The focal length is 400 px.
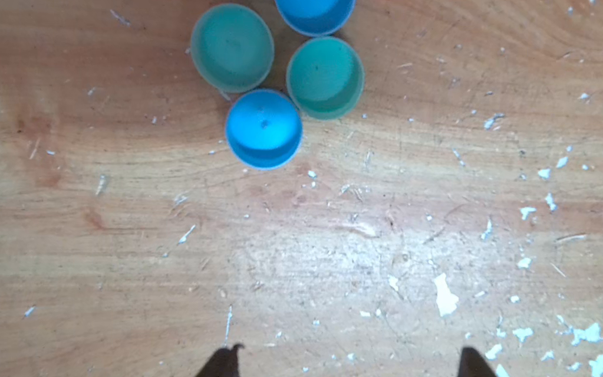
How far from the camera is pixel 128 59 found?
137 mm

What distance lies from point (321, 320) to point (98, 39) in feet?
0.428

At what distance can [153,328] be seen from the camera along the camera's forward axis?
0.175 m

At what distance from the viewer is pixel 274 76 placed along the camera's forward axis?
0.459 ft

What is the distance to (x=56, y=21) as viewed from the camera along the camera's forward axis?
0.437 feet

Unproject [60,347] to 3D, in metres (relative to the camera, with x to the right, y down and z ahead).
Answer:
(-0.094, 0.057, 0.176)

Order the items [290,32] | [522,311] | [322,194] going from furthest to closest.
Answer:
[522,311] → [322,194] → [290,32]

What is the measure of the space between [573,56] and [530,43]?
19mm

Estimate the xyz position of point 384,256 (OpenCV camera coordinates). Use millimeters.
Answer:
(35, 26, 166)

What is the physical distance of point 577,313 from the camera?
17.8 centimetres

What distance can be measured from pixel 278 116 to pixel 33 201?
93 millimetres

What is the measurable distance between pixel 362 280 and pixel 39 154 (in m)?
0.128

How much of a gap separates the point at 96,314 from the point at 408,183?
0.434 feet

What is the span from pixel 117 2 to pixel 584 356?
0.801 ft

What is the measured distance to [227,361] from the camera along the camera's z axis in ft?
0.322

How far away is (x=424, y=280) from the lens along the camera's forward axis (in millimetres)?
170

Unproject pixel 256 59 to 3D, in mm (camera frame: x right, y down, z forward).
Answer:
(-15, -41, 134)

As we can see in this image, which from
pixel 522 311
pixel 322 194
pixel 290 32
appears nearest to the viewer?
pixel 290 32

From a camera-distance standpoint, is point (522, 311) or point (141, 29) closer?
point (141, 29)

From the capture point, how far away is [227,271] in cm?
16.6

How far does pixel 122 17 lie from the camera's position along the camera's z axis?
133 mm

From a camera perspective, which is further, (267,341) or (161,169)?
(267,341)
